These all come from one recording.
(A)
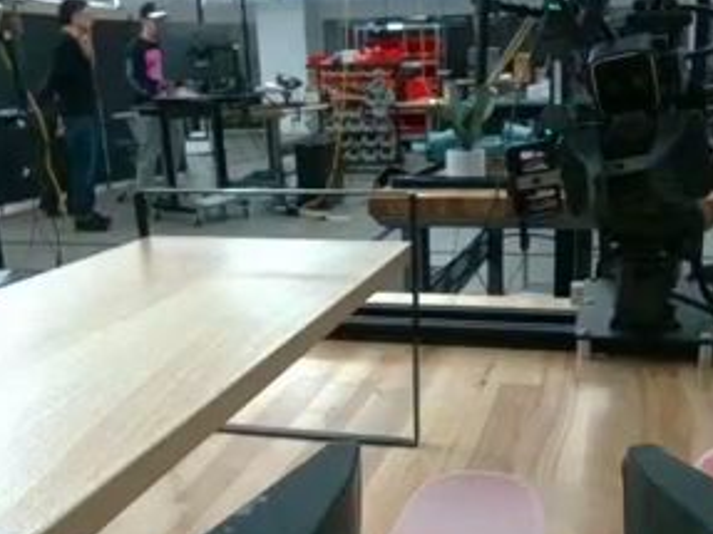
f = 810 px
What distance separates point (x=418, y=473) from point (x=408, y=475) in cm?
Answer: 0.7
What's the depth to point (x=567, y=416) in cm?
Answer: 60.7
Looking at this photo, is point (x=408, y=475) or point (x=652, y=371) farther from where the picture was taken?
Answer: point (x=652, y=371)
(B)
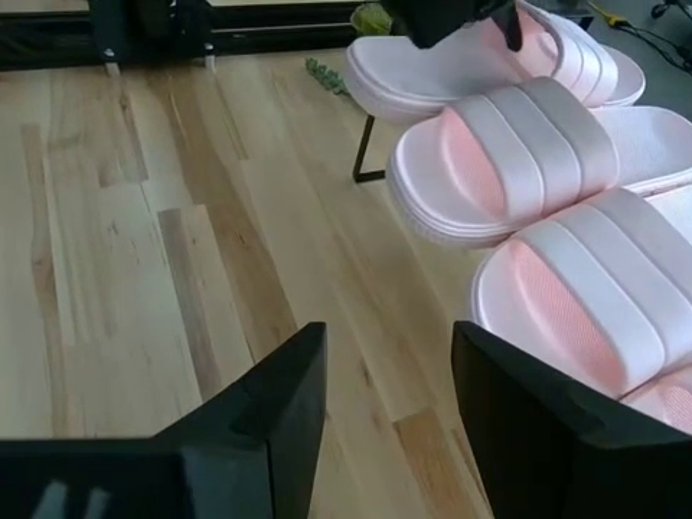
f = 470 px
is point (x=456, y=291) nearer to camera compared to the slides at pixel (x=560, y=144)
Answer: nope
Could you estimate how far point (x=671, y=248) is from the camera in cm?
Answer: 23.3
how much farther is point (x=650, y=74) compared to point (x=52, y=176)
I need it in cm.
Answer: 199.9
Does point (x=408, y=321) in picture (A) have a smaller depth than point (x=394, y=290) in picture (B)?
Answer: nope
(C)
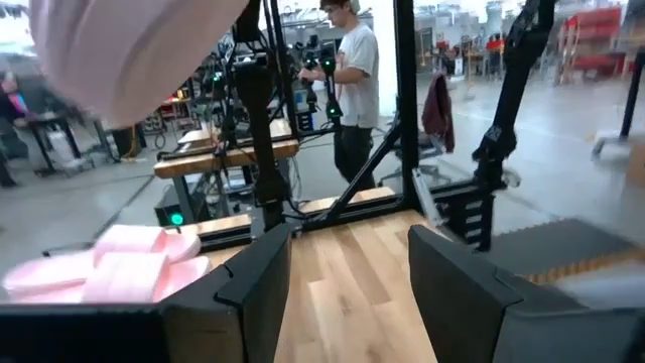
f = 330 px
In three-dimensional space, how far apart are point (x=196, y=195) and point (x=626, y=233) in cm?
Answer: 300.1
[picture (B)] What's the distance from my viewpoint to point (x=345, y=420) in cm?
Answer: 36.5
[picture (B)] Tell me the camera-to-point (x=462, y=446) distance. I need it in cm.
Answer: 37.0
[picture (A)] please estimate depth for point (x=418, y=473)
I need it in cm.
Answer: 53.1
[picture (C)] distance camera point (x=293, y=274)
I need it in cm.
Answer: 68.3
